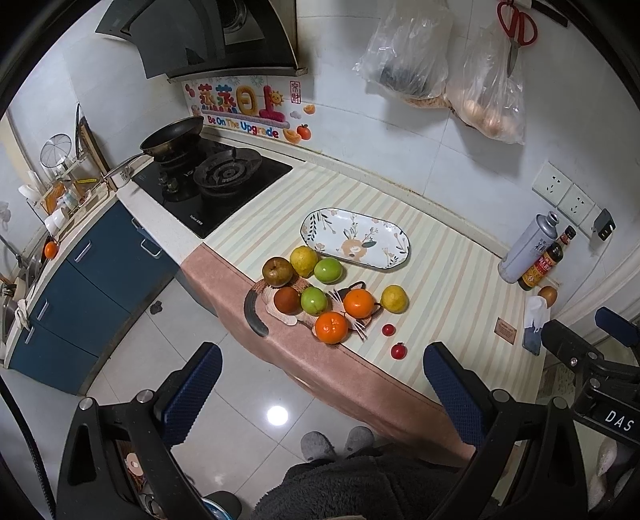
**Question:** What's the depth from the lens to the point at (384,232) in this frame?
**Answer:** 62.8 cm.

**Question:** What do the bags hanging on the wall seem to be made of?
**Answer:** Clear plastic

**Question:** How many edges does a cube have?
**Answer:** A cube has twelve edges.

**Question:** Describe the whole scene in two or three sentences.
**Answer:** This is a kitchen seen from above through a wide-angle lens, with a striped counter holding assorted fruit, a cutting board and a patterned tray. A black stovetop with a pan sits further along the counter, above a floor of pale tiles, and blue cabinets stand on the left. Plastic bags and scissors hang on the wall, and black gripper parts and someone's feet show near the bottom.

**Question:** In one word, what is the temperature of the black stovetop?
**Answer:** Unknown

